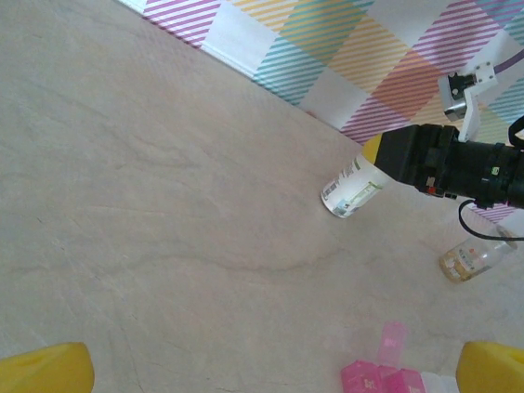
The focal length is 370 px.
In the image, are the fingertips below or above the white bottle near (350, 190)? Below
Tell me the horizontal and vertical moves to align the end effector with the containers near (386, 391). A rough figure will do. Right: 10 cm / down: 21 cm
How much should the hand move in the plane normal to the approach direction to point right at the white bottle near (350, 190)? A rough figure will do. Right: 10 cm / down: 8 cm
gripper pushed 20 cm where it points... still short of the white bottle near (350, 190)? Yep
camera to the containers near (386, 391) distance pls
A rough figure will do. Approx. 33 cm
